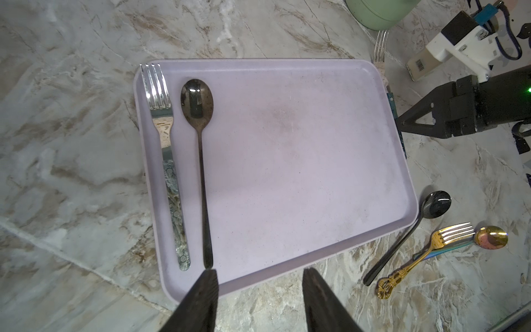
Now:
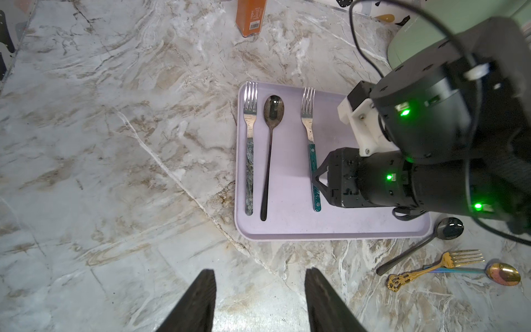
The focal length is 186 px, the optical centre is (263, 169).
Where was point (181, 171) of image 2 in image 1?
[60, 232]
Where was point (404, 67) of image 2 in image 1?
moved
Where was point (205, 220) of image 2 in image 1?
[116, 296]
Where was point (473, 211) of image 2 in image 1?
moved
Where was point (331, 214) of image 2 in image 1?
[301, 229]
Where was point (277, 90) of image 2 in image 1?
[197, 69]
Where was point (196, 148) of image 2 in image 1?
[79, 190]
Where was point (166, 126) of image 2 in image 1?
[14, 165]
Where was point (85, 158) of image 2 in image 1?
out of view
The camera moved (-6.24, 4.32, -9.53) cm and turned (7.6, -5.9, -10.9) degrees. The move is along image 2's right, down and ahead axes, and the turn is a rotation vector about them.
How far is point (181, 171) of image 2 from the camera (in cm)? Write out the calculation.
Same point in image 1: (60, 232)
Lens distortion: small
Without the rotation = (60, 232) rotated by (-7.6, 5.9, 10.9) degrees = (82, 216)
Shift in x = 82 - 181 = -99 px
Pixels from centre = 82 - 263 = -181 px
Depth = (focal length × move right - pixels from centre × move ahead) / shift = (186 × (-6.24) - (-181) × (-9.53)) / (-99) = (-1160.64 - 1724.93) / (-99) = -2885.57 / (-99) = 29.1 cm
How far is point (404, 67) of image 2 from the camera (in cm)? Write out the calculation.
Same point in image 1: it moved, so can't triangulate
Depth by eye ≈ 13.5 cm
